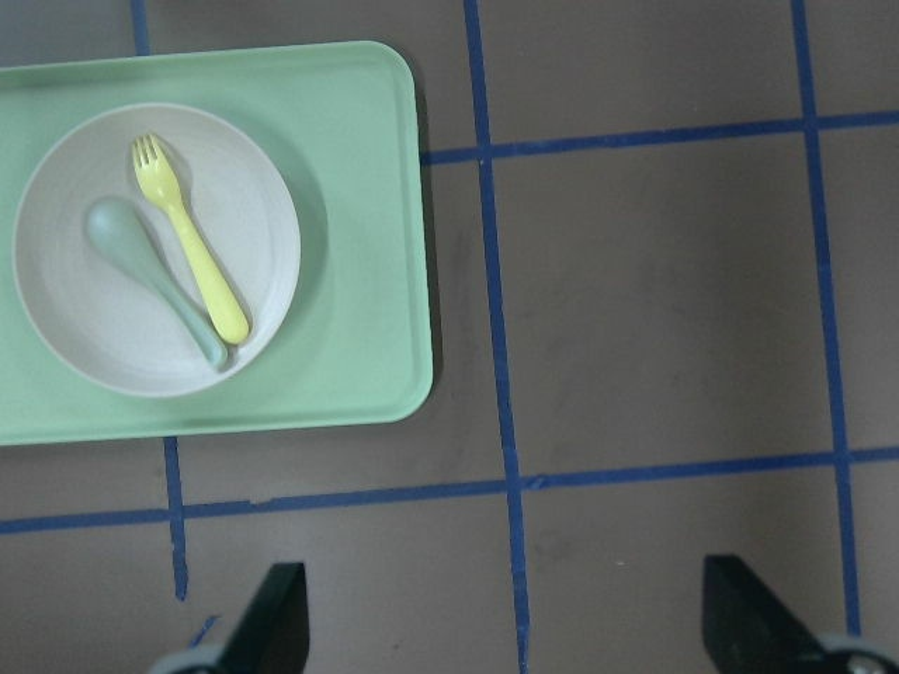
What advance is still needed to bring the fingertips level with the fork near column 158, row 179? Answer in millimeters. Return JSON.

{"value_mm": 311}

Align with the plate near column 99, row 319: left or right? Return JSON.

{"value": "left"}

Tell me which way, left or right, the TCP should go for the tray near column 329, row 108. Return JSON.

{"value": "left"}

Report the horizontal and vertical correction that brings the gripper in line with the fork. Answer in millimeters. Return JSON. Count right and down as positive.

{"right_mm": -222, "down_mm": -139}

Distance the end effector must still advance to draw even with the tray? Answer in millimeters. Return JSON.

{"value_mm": 329}

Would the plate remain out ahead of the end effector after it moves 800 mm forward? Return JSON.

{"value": false}

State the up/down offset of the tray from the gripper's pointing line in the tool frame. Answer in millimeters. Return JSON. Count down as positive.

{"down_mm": -190}

